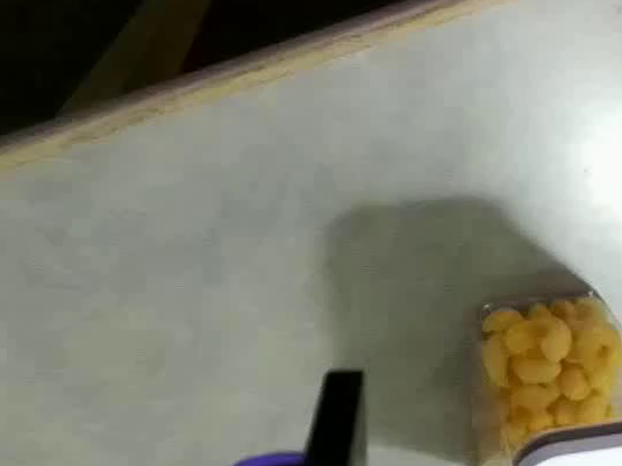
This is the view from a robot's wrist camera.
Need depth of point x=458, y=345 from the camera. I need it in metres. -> around 0.550m
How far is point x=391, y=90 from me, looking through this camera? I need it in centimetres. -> around 47.7cm
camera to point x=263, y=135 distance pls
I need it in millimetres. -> around 489mm
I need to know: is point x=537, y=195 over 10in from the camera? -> yes
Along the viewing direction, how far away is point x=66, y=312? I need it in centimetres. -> around 53.8cm
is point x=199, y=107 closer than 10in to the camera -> no
